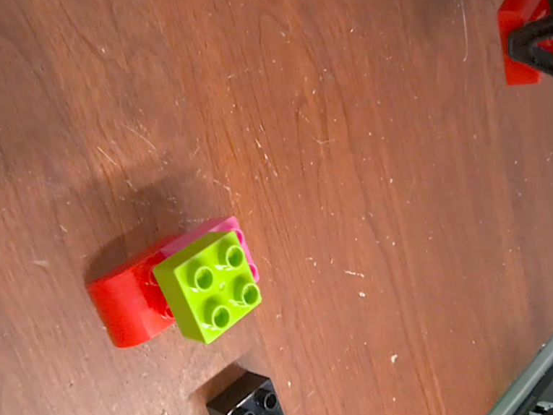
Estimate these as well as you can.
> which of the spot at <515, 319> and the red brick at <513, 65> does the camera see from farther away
The spot at <515, 319> is the more distant one.
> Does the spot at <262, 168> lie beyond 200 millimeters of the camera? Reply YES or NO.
YES.
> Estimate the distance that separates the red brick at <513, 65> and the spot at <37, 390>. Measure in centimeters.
Around 35.7 centimeters, point to point.
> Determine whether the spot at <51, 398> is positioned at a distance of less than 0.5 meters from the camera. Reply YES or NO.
YES.
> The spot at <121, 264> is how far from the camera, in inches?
The camera is 8.7 inches from the spot at <121, 264>.
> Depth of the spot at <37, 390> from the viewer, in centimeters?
19.4 centimeters, roughly.
